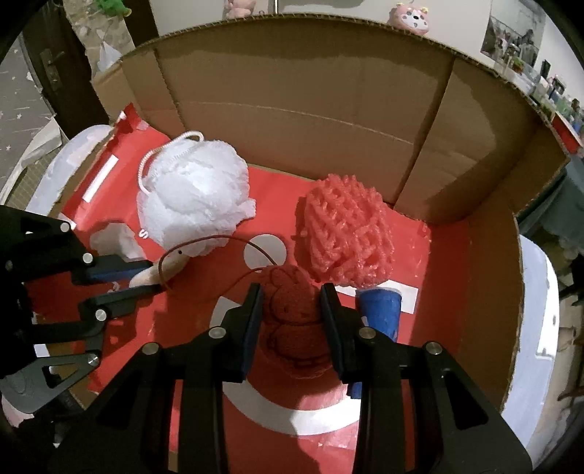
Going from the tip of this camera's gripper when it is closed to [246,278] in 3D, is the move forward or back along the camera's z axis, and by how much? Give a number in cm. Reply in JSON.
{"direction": "forward", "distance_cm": 2.9}

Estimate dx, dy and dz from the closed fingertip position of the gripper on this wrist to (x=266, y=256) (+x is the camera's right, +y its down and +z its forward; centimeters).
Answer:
(-1.8, -1.9, 3.7)

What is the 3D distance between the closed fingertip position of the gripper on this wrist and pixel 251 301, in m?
0.036

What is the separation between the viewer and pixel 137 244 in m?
0.173

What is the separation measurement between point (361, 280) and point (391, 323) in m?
0.042

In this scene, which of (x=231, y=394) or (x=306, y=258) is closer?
(x=231, y=394)

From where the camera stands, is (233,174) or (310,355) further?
(233,174)

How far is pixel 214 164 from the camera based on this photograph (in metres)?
0.135

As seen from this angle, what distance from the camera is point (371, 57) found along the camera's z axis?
87 millimetres

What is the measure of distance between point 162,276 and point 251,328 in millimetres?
82

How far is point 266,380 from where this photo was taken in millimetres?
125

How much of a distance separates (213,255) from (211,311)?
4.4 centimetres

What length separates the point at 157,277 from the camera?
0.125 metres

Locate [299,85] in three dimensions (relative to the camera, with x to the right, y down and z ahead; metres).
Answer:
(0.006, -0.093, 0.121)

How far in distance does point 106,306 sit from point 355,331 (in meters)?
0.134

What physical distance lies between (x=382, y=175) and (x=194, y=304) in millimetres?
169

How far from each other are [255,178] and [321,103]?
0.096 meters

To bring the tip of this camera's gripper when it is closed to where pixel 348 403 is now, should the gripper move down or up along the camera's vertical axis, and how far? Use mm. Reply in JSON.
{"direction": "down", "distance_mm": 77}

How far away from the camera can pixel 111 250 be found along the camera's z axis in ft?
0.500

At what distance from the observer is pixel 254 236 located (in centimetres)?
17.4

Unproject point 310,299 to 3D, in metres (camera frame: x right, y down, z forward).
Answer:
(0.011, 0.036, 0.116)

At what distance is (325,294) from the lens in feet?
0.352

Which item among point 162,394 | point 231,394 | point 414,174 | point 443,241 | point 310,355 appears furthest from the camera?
point 443,241

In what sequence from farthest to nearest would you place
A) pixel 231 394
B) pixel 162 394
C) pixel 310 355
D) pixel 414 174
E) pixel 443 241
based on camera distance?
pixel 443 241 → pixel 414 174 → pixel 231 394 → pixel 310 355 → pixel 162 394

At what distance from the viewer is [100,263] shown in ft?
0.334

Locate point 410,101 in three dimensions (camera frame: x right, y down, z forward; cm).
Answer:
(6.8, -7.5, 9.8)

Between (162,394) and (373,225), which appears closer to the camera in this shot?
(162,394)
